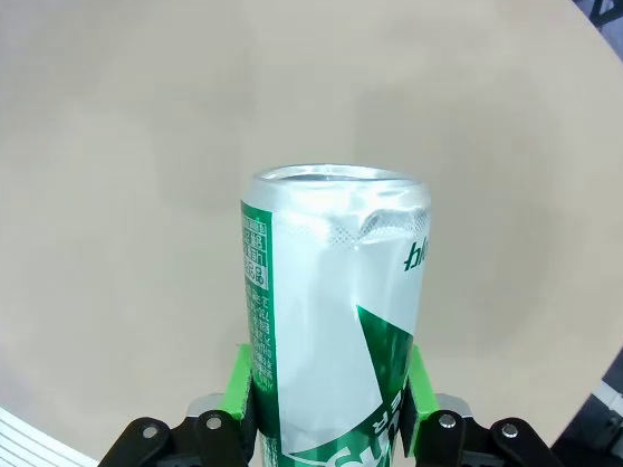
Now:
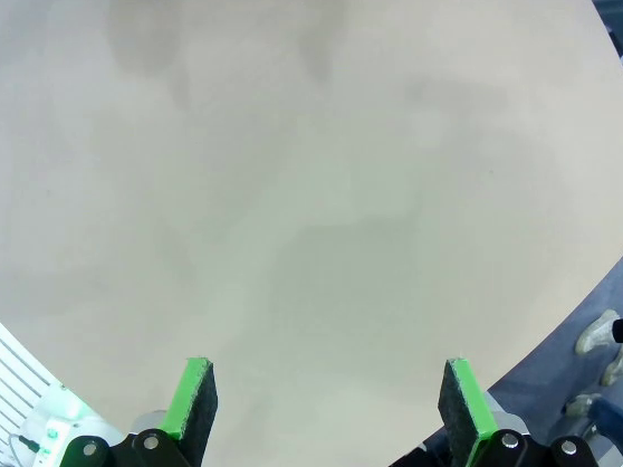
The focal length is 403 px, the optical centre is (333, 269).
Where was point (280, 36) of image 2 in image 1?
hidden
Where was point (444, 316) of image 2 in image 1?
[532, 377]
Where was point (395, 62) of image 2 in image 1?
[449, 194]
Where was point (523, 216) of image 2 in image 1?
[580, 274]
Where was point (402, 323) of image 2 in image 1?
[500, 395]
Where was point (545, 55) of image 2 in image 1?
[572, 120]
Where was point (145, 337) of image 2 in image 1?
out of view
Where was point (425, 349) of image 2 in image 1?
[522, 404]
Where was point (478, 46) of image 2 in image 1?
[514, 144]
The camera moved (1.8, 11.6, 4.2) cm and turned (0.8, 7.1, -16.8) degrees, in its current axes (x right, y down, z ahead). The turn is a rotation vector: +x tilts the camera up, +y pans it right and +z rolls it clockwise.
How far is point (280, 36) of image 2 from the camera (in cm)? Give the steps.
In image 1: hidden, so can't triangulate
Depth ≈ 23.6 cm
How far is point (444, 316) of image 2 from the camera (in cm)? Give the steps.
In image 1: (532, 377)
Lens distortion: too large to triangulate
Depth ≈ 33.0 cm
